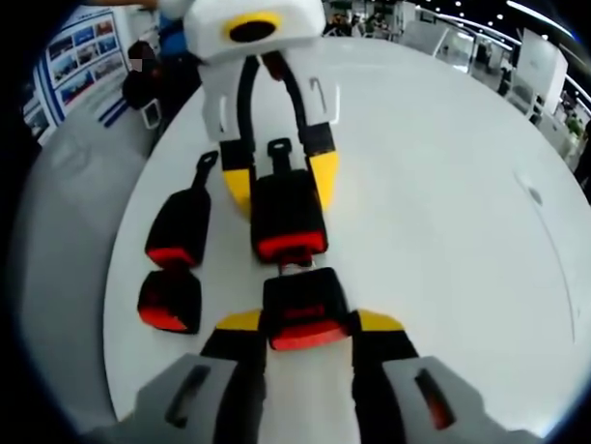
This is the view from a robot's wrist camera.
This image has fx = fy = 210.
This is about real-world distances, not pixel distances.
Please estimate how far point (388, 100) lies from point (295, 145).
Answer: 22.2 cm
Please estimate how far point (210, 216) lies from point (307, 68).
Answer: 15.3 cm
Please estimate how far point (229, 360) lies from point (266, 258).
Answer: 8.1 cm
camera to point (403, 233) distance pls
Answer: 15.3 cm
